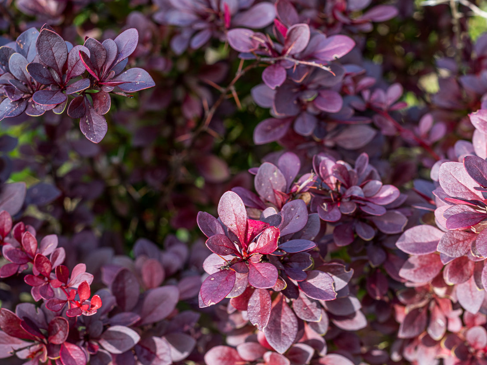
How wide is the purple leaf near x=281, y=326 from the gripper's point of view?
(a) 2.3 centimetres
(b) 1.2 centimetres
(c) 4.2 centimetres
b
